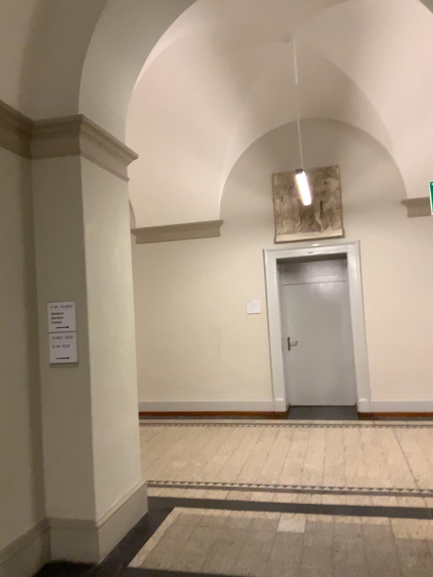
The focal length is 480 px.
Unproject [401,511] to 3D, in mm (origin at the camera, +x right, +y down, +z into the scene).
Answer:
(1439, 1777, 3705)

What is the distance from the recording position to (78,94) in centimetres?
342

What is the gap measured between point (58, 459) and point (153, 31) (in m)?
3.35

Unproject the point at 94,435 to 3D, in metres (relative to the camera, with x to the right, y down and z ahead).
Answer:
(-0.83, 1.04, 3.27)

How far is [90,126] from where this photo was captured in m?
3.59

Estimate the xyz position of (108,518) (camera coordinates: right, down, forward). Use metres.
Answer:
(-0.75, 1.66, 3.36)

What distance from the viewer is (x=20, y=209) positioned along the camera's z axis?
3277mm

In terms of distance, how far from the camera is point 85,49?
340cm

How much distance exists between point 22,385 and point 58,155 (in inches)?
62.9

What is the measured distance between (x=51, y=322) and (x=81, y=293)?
0.99ft

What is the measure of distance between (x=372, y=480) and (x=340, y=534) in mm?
1071

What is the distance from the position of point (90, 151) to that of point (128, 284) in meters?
1.09

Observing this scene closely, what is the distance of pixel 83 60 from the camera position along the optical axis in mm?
3406

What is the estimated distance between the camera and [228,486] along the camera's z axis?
4406mm

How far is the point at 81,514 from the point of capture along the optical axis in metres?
3.17

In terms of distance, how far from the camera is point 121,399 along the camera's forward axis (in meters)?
3.71

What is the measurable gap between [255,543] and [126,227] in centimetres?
262

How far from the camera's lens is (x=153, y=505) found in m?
4.07
